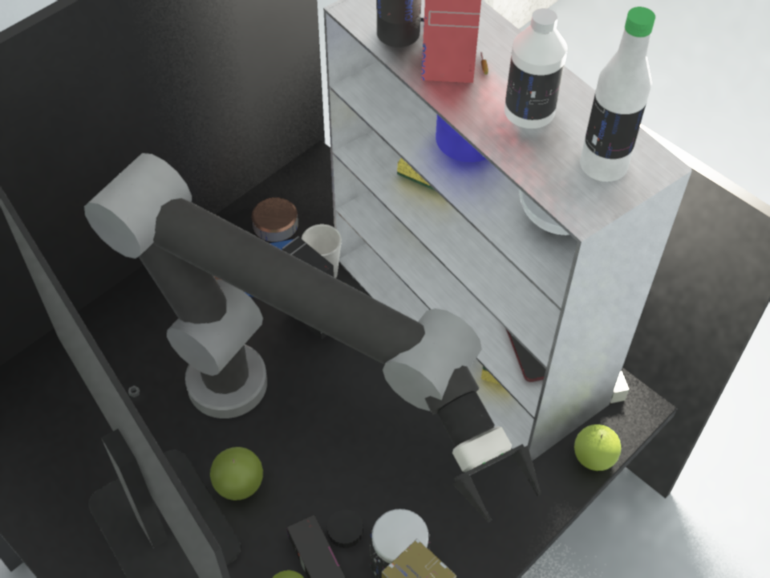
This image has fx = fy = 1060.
Estimate the camera's range to the jar seen at (395,537). Give it in metres. Leave out the unit.
=> 1.53
How much farther than the spot at (532,18) is the can seen at (274,219) from the camera? Give it in metres. Leave out the unit.
=> 0.72
Depth to the monitor seen at (135,459), please. Give it in metres. Leave out the unit.
=> 1.41
The spot at (639,2) or the bottle seen at (619,102): which one is farther away from the camera?
=> spot at (639,2)
What's the camera's distance to the spot at (662,487)? Give it in metres. Leave out the unit.
=> 2.33
For this image, is the spot at (195,366) less than 2.1 m away from the camera?
=> Yes.
Is it the case that the spot at (362,10) lies farther from the camera than the spot at (756,478)?
=> No.
Need depth of the spot at (226,213) from the camera. Give it in metres. Leave out the unit.
=> 2.02
